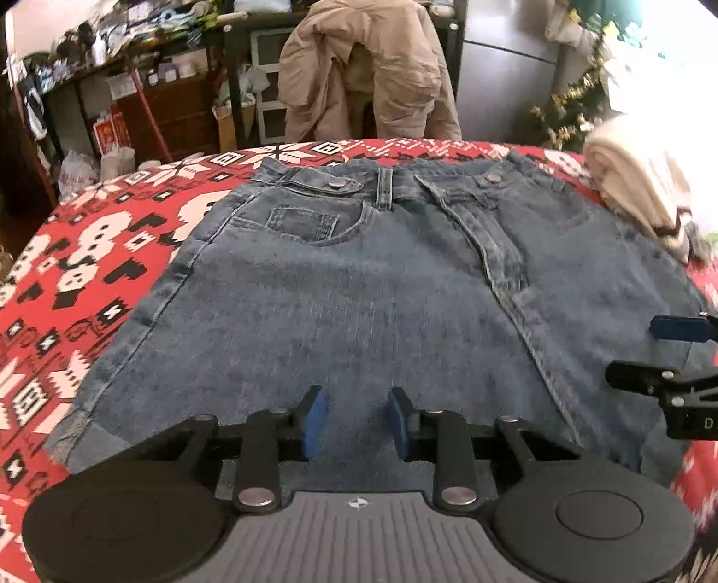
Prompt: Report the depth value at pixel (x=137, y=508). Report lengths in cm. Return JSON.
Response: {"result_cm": 4.5}

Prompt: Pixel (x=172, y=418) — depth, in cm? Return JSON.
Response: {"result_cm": 14.3}

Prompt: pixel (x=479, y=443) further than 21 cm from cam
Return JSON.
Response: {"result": false}

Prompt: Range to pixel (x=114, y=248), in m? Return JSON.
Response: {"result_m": 0.254}

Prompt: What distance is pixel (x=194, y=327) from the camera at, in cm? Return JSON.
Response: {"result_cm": 18.2}

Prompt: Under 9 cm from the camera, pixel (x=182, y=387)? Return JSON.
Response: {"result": false}

